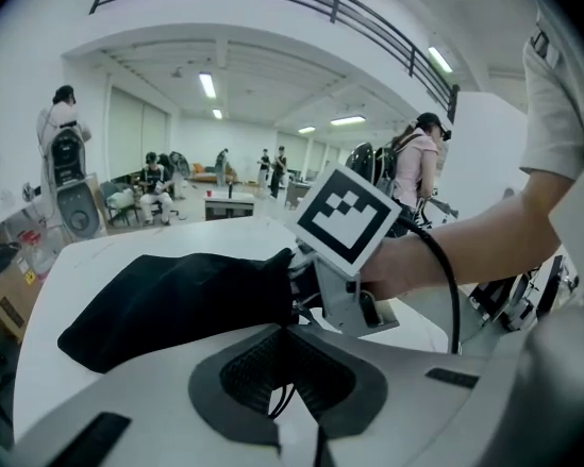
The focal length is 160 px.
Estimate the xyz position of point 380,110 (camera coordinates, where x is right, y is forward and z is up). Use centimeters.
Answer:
(194.5, 285.9, 271.0)

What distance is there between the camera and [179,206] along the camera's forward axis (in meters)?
3.150

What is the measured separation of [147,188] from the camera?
210.1 centimetres

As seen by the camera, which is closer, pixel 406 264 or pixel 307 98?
pixel 406 264

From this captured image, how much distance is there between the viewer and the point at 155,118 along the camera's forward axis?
3186mm

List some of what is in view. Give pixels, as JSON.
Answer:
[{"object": "bag", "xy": [172, 295]}]

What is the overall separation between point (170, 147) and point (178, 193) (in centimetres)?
230.5

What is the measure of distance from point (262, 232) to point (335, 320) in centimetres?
40.0

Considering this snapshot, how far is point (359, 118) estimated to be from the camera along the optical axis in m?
3.094

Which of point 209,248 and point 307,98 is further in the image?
point 307,98

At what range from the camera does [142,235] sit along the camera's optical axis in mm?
337

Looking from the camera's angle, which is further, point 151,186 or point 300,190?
point 300,190

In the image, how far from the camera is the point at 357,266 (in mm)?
112

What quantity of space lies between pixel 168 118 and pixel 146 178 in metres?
3.790

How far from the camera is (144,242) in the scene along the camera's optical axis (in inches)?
12.51

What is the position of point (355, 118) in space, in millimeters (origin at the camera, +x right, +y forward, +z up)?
(1461, 3158, 2609)

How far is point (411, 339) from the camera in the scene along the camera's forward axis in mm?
235

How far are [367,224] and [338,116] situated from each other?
512.3 cm
